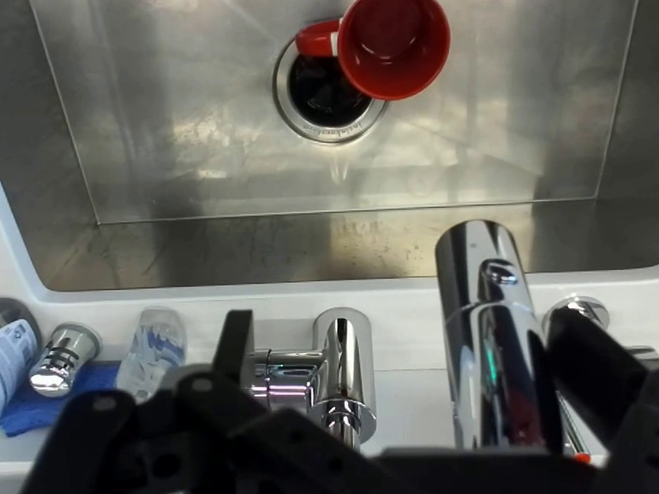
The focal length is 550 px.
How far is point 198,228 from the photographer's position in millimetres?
614

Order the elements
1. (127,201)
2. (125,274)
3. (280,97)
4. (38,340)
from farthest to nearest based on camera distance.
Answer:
(127,201), (280,97), (125,274), (38,340)

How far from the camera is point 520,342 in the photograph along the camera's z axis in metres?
0.147

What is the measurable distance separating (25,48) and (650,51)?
0.577 m

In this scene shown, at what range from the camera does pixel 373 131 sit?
592 mm

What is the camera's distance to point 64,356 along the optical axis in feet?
1.526

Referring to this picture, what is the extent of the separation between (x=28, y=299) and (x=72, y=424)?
17.49 inches

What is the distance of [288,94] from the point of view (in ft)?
1.857

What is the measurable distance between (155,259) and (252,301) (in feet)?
0.438

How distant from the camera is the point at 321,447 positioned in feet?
0.289

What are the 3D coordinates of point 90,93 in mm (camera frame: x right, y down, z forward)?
(-248, -160, 562)

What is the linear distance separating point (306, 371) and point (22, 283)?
26.8cm

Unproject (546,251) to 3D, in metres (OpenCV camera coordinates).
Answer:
(0.212, 0.005, 0.551)

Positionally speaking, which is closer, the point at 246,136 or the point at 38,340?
the point at 38,340

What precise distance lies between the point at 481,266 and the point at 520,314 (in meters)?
0.020

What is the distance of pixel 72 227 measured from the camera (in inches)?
22.55

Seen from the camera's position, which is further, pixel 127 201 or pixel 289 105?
pixel 127 201

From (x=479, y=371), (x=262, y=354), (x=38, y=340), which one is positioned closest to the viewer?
(x=479, y=371)

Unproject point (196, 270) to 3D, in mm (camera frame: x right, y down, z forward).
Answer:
(-130, 23, 529)

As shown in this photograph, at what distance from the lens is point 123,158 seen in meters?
0.598

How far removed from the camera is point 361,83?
0.457 meters

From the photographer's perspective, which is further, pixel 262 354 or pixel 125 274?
pixel 125 274

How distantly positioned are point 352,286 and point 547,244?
0.215 metres
